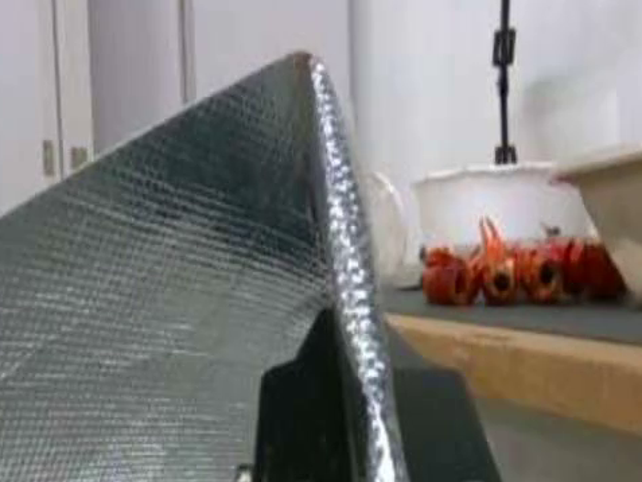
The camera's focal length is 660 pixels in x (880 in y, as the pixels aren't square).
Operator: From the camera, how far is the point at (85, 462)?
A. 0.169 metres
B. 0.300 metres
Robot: A
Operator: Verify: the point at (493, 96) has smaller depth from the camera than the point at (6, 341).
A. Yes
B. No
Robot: B
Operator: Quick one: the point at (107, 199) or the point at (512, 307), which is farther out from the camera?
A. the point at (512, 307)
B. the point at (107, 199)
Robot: A
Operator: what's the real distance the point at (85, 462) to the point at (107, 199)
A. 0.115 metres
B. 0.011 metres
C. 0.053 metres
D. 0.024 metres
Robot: C
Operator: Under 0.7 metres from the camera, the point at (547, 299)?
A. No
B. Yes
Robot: B
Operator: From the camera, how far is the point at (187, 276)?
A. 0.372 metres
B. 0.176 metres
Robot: B
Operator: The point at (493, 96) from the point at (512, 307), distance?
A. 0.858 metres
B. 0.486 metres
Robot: A
